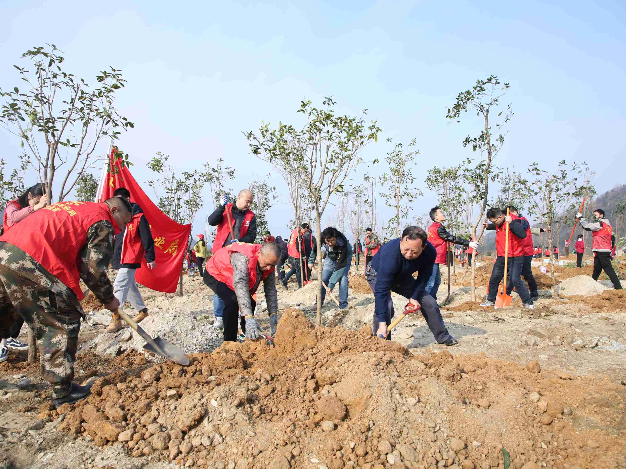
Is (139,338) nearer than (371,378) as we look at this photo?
No

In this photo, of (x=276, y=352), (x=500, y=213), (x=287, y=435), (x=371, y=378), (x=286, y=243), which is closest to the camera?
(x=287, y=435)

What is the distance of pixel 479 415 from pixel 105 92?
14.2ft

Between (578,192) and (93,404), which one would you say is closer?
(93,404)

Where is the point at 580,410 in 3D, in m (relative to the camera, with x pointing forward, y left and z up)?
(2.59, -1.70, -1.12)

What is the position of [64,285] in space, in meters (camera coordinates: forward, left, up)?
(2.55, 1.60, -0.33)

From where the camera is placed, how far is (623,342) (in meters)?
4.27

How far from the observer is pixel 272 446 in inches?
88.3

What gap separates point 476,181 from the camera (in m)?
7.15

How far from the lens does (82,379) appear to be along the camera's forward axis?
3215mm

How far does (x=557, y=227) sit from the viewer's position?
8304 mm

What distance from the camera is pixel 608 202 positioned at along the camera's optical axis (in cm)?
6393

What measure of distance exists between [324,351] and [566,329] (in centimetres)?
297

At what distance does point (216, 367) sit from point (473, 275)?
547 cm

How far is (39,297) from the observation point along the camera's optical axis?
248 centimetres

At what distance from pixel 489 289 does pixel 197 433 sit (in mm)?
5730

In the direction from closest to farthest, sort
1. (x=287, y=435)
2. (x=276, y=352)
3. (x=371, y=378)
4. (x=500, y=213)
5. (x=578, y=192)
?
1. (x=287, y=435)
2. (x=371, y=378)
3. (x=276, y=352)
4. (x=500, y=213)
5. (x=578, y=192)

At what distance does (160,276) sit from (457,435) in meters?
5.12

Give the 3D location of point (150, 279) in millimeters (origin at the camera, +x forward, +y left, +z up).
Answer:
(6105, 2503, -688)

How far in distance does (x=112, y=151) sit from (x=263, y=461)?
3614mm

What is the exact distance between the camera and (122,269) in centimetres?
492

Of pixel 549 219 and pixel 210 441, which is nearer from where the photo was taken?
pixel 210 441

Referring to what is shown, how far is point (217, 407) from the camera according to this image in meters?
2.50
